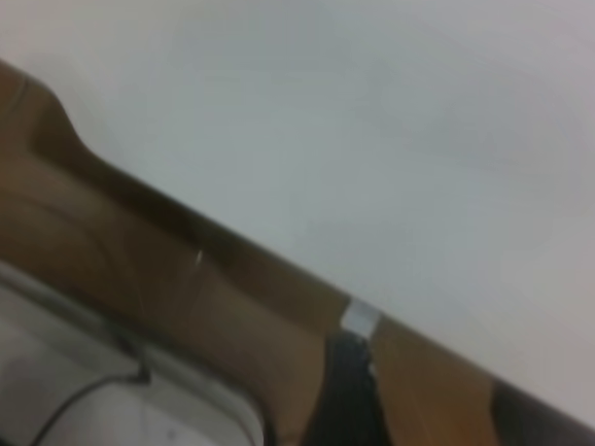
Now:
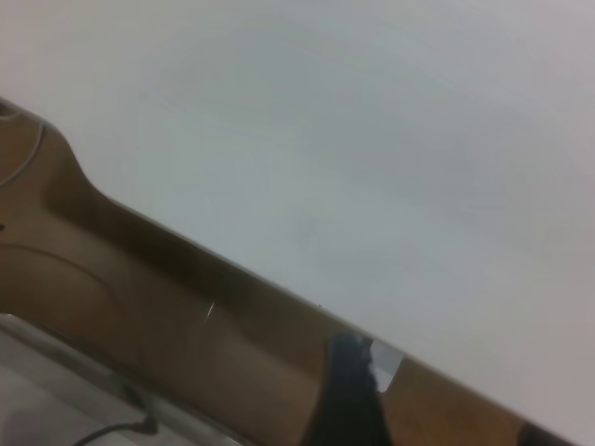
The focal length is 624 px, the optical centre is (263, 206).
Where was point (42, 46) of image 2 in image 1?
[31, 2]
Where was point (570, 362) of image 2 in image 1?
[544, 323]
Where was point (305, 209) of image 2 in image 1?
[295, 174]
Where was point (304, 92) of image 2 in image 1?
[296, 55]
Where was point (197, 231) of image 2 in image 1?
[189, 194]
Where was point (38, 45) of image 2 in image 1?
[27, 1]
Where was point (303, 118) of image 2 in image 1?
[295, 82]
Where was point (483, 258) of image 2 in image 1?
[466, 223]
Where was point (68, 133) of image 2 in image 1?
[59, 93]
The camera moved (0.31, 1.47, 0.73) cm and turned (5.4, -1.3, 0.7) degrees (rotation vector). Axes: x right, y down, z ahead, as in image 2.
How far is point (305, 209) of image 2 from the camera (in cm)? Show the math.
Same point in image 1: (295, 174)
Lens distortion: small
Without the rotation = (295, 174) rotated by (-5.4, 1.3, -0.7) degrees = (309, 232)
Disparity in y = 232 − 209 = 23 px
Pixels from centre = 232 − 206 = 26 px
Depth = (focal length × move down − pixels from centre × move ahead) ÷ disparity = (624 × 1.47 − 26 × 0.73) ÷ 23 = (917.28 − 18.98) ÷ 23 = 898.3 ÷ 23 = 39.1 cm
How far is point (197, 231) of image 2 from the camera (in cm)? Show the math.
Same point in image 1: (189, 194)
Lens distortion: small
Without the rotation = (189, 194) rotated by (-5.4, 1.3, -0.7) degrees = (203, 254)
Disparity in y = 254 − 231 = 23 px
Pixels from centre = 254 − 206 = 48 px
Depth = (focal length × move down − pixels from centre × move ahead) ÷ disparity = (624 × 1.47 − 48 × 0.73) ÷ 23 = (917.28 − 35.04) ÷ 23 = 882.24 ÷ 23 = 38.4 cm
